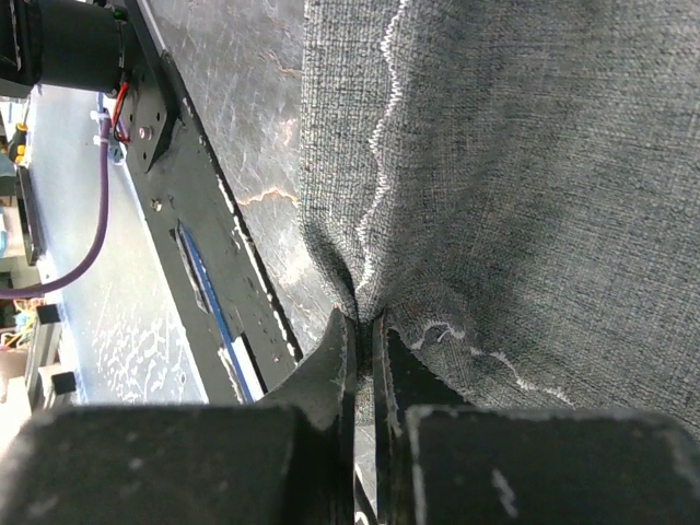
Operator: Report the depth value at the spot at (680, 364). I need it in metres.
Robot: Roughly 0.12 metres.
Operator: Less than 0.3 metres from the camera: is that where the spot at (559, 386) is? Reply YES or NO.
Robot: YES
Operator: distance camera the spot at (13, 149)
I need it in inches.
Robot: I'd estimate 30 inches.
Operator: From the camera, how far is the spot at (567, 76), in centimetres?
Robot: It's about 13 centimetres away.
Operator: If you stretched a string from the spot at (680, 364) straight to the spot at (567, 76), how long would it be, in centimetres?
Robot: Close to 9 centimetres.
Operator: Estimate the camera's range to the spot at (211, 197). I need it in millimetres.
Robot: 312 millimetres, roughly.
